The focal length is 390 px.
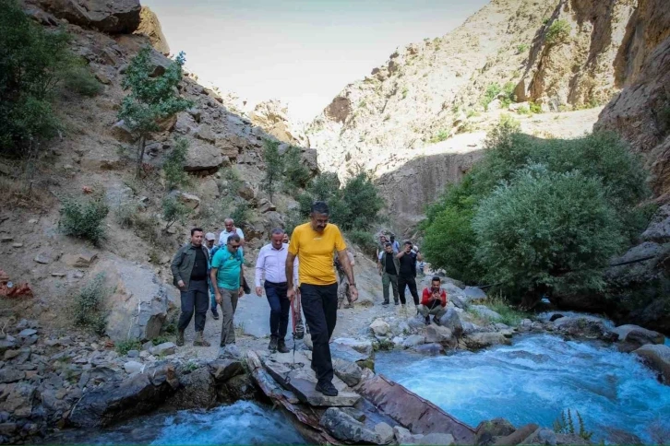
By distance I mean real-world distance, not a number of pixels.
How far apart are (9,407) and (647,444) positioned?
738 centimetres

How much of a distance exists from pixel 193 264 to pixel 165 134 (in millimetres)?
11127

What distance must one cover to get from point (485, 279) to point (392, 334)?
385 inches

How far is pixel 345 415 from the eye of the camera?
416 cm

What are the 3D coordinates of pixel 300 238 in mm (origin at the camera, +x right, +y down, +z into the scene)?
(-429, 189, 4797)

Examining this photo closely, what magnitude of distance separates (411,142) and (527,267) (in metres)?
45.4

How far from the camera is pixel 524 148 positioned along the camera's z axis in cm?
2209

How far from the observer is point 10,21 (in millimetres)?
11586

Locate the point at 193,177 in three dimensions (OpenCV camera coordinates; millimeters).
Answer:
(-5567, -1795, 15219)

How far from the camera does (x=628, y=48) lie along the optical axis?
37.1 meters

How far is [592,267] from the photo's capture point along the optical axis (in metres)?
13.4

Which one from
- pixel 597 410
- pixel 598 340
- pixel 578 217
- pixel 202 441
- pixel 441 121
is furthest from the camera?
pixel 441 121

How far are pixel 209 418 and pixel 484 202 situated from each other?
1555 cm

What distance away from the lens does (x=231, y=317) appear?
680cm

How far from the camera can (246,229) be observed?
14.0m

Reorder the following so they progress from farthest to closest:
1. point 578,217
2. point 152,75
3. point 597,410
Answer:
1. point 152,75
2. point 578,217
3. point 597,410

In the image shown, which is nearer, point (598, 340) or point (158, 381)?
point (158, 381)

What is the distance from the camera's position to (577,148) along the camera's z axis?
19609 mm

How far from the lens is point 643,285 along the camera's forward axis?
13289 mm

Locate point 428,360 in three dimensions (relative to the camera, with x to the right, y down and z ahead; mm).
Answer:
(1813, 2671, 7496)

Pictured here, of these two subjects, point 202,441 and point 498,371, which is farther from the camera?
point 498,371

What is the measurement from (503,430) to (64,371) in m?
5.49

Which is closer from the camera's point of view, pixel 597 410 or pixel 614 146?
pixel 597 410
